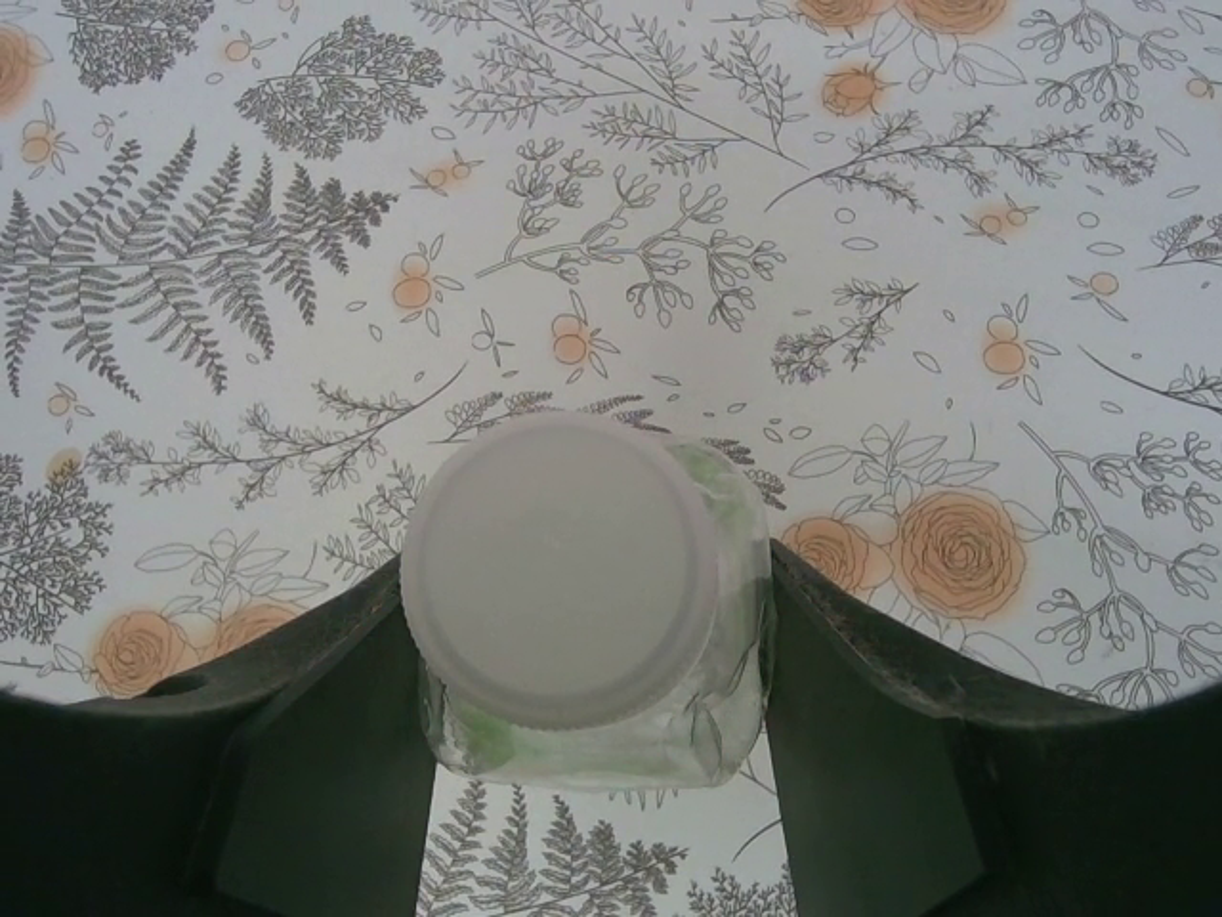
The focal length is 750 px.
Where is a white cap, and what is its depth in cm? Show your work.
Pixel: (562, 543)
Endpoints: (401, 571), (716, 571)
Span in pixels = 716 − 401 = 315 px
True span ≈ 4.4 cm
Distance from the camera = focal length × true span / span in pixels = 750 × 4.4 / 315 = 10.5 cm
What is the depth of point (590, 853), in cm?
21.5
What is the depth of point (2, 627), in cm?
23.7
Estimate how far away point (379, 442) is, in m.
0.244
